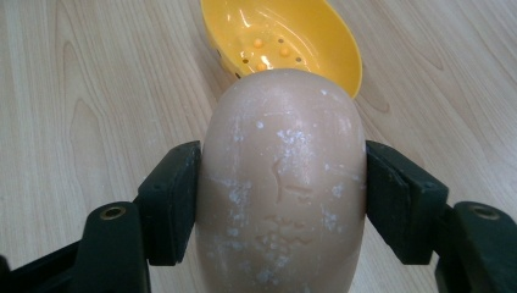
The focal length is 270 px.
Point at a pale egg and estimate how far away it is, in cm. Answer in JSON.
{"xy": [282, 189], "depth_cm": 6.8}
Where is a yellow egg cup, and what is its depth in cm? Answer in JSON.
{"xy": [268, 33], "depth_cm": 20.2}
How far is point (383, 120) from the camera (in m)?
0.205
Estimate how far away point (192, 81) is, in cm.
21.4
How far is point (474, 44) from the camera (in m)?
0.230
